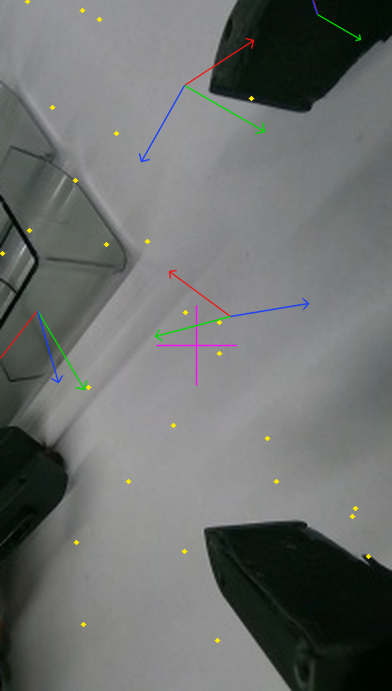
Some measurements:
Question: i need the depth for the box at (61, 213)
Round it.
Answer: Close to 15cm.

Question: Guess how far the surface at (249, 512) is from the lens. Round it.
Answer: The surface at (249, 512) sits about 14cm away.

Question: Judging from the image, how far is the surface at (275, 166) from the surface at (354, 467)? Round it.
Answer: Estimated: 9cm.

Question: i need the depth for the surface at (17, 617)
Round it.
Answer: Close to 22cm.

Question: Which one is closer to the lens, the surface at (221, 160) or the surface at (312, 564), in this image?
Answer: The surface at (312, 564) is closest.

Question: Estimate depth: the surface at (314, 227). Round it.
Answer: 12cm from the camera.

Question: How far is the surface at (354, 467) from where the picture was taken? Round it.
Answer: It's about 12cm away.

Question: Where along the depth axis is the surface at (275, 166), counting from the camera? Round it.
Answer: It's about 13cm away.

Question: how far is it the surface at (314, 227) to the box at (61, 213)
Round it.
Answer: Roughly 8cm in a straight line.

